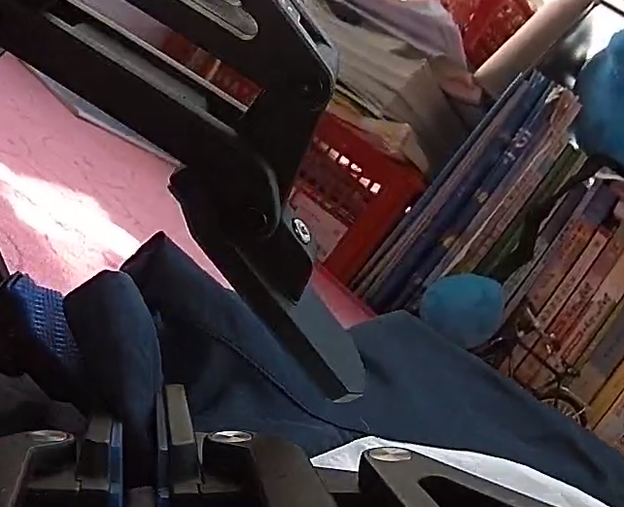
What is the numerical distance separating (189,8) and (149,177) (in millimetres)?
472

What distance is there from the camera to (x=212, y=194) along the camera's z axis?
0.137 metres

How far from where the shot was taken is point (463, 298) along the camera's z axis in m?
0.643

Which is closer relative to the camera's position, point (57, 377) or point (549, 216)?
point (57, 377)

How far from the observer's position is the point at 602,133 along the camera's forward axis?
2.206 ft

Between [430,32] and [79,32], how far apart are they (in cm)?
61.7

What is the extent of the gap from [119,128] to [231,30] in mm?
580

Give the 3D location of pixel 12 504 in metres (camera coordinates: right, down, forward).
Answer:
(-0.032, 0.028, 0.073)

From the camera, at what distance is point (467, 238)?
0.683 metres

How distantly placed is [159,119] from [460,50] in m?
0.628

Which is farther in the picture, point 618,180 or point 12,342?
point 618,180

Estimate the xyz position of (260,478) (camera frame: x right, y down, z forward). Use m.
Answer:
(-0.006, 0.028, 0.088)

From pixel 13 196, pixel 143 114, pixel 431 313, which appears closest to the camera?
pixel 143 114

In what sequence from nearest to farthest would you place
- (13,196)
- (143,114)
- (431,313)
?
(143,114) → (13,196) → (431,313)

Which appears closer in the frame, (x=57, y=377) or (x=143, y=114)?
(x=143, y=114)

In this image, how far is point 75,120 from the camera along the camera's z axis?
0.587 metres

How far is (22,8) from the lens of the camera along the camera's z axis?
0.116 meters

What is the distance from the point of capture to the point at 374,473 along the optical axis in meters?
0.088

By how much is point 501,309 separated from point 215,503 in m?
0.582

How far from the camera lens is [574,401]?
2.138ft

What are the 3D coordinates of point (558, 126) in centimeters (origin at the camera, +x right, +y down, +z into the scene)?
(24.1, -11.7, 66.7)

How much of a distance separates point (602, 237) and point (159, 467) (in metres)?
0.643

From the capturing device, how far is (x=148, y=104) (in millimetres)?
127
